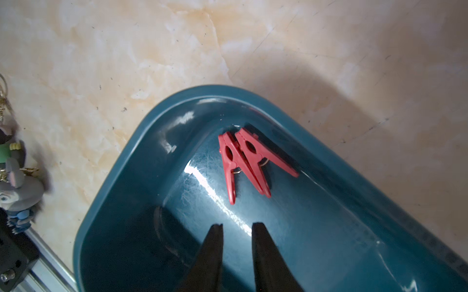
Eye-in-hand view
three-part end effector move to the red clothespin at column 257, row 152:
Right: 17 mm, up: 25 mm, forward: 49 mm
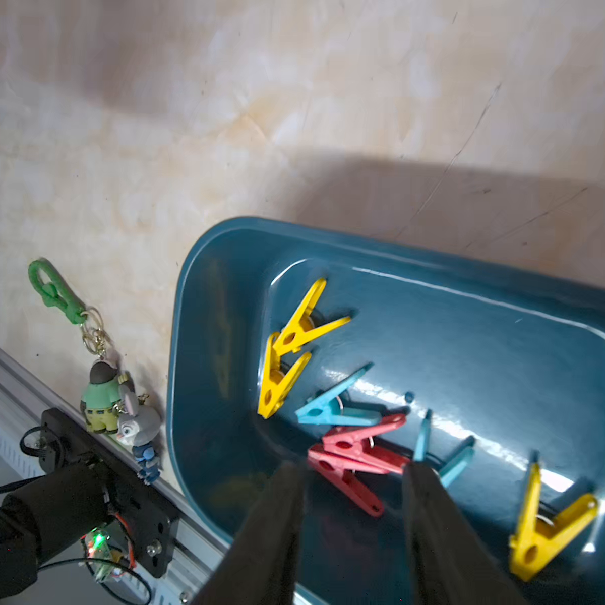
three-part end effector move to the yellow clothespin at column 538, row 540:
Right: 96 mm, down: 91 mm, forward: 40 mm
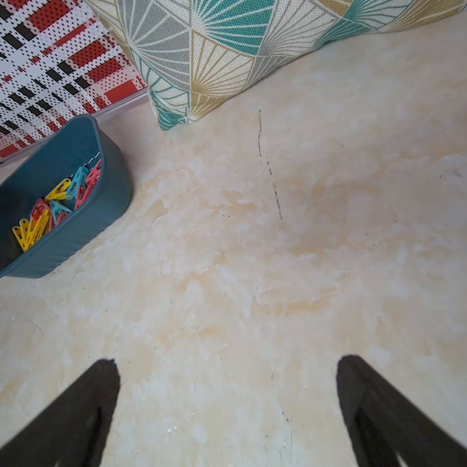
three-part end effector move to the pillow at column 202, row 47:
Left: 22 mm, up: 122 mm, forward: 235 mm
